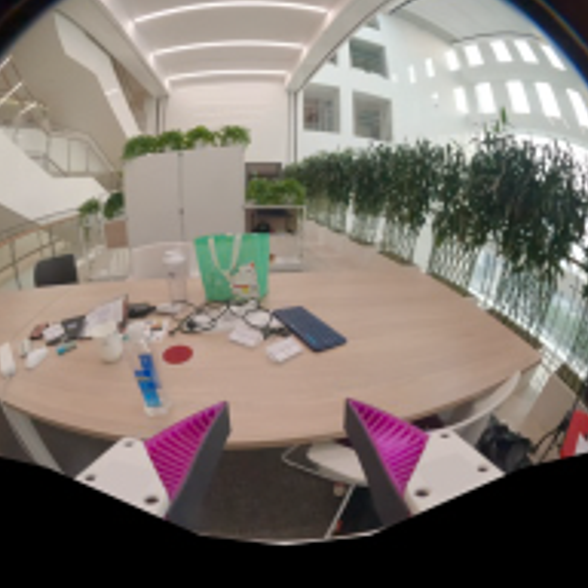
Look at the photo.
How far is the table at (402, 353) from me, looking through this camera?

0.72 m.

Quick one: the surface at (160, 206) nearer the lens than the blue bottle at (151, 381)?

No.

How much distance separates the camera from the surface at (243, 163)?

2.89 m.

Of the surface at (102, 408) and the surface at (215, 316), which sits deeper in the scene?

The surface at (215, 316).

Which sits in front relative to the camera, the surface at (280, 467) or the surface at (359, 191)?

The surface at (280, 467).

